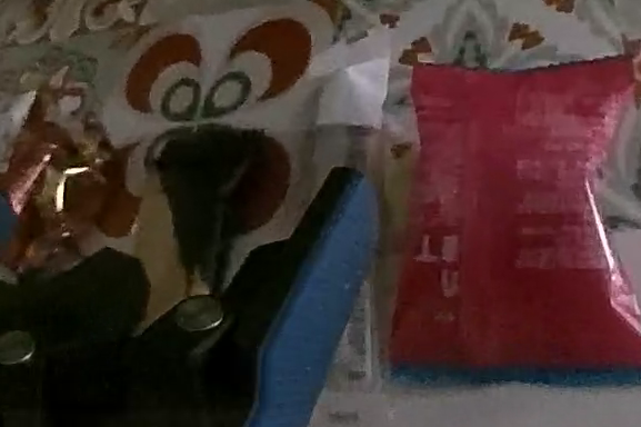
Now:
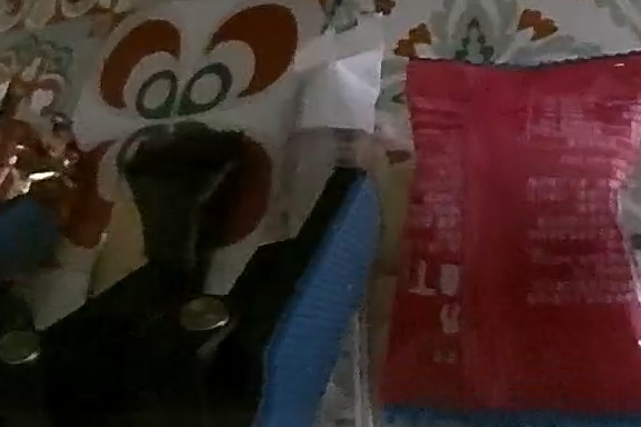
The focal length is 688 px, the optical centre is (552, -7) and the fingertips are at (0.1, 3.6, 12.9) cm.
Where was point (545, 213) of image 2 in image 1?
[530, 190]
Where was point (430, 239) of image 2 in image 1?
[433, 215]
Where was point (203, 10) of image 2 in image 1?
[222, 24]
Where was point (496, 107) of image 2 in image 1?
[489, 104]
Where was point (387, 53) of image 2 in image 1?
[393, 61]
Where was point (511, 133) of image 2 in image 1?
[502, 125]
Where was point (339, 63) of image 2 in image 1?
[350, 69]
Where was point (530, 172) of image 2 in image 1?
[518, 157]
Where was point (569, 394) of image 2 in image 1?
[551, 348]
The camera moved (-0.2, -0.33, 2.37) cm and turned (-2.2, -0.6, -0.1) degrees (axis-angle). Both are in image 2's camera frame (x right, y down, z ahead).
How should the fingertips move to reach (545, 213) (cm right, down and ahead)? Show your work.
In image 1: (530, 190)
Lens distortion: small
Without the rotation = (530, 190) rotated by (2.2, 0.6, 0.1) degrees = (537, 162)
Disparity in y = 162 - 213 = -51 px
Pixels from centre = 162 - (-7) = 169 px
Depth = (focal length · move down - pixels from centre · move ahead) / disparity = (688 · (-0.33) - 169 · 2.37) / (-51) = (-227.04 - 400.53) / (-51) = -627.57 / (-51) = 12.3 cm
Right of the camera ≈ -0.1 cm
Down from the camera ≈ 4.1 cm
Offset = (right, down, depth) - fingertips = (-0.1, 4.1, 12.3) - (0.1, 3.6, 12.9) = (-0.2, 0.5, -0.6) cm
Is that point where the fingertips would close? yes
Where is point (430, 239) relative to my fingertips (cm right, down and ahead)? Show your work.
In image 1: (433, 215)
Lens distortion: large, but it mostly cancels out here
Without the rotation = (433, 215) rotated by (2.2, 0.6, 0.1) degrees = (441, 186)
Disparity in y = 186 - 239 = -53 px
Pixels from centre = 186 - (-7) = 193 px
Depth = (focal length · move down - pixels from centre · move ahead) / disparity = (688 · (-0.33) - 193 · 2.37) / (-53) = (-227.04 - 457.41) / (-53) = -684.45 / (-53) = 12.9 cm
Right of the camera ≈ -2.4 cm
Down from the camera ≈ 4.9 cm
Offset = (right, down, depth) - fingertips = (-2.4, 4.9, 12.9) - (0.1, 3.6, 12.9) = (-2.5, 1.3, 0.0) cm
Is that point where the fingertips would close? maybe
